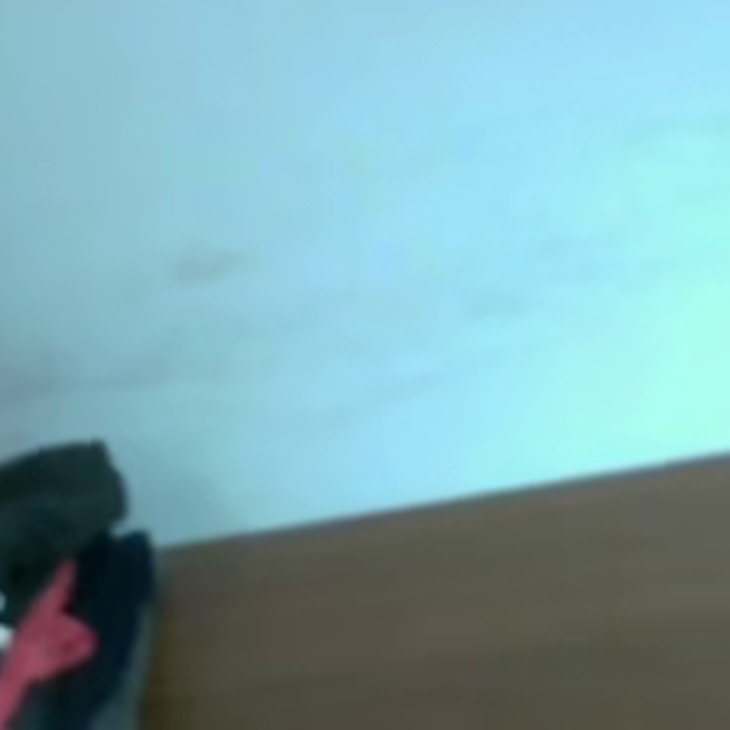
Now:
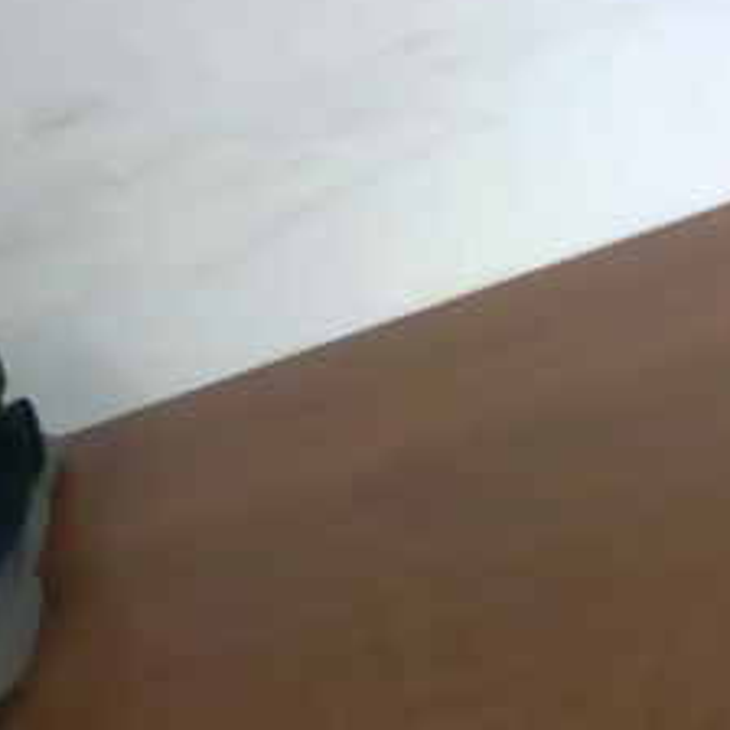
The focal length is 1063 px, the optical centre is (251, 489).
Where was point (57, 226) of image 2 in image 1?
[193, 362]
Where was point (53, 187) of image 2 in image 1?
[197, 328]
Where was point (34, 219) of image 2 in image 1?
[173, 354]
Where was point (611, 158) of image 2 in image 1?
[724, 379]
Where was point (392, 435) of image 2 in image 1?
[480, 625]
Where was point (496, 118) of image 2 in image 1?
[622, 329]
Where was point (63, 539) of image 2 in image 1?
[156, 665]
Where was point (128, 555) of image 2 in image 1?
[218, 699]
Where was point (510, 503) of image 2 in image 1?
out of view
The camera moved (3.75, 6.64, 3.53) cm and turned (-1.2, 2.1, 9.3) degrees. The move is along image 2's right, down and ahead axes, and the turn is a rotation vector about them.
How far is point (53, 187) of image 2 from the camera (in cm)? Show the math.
Same point in image 1: (197, 328)
Lens distortion: small
Without the rotation = (197, 328) rotated by (1.2, -2.1, -9.3) degrees = (130, 319)
Disparity in y = 319 - 187 = 132 px
Pixels from centre = 319 - 489 = -170 px
Depth = (focal length * move down - pixels from centre * move ahead) / disparity = (1063 * 6.64 - (-170) * 3.53) / 132 = (7058.32 - (-600.1)) / 132 = 7658.42 / 132 = 58.0 cm
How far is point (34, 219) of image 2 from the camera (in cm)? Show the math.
Same point in image 1: (173, 354)
Lens distortion: small
Without the rotation = (173, 354) rotated by (1.2, -2.1, -9.3) degrees = (111, 349)
Disparity in y = 349 - 219 = 130 px
Pixels from centre = 349 - 489 = -140 px
Depth = (focal length * move down - pixels from centre * move ahead) / disparity = (1063 * 6.64 - (-140) * 3.53) / 130 = (7058.32 - (-494.2)) / 130 = 7552.52 / 130 = 58.1 cm
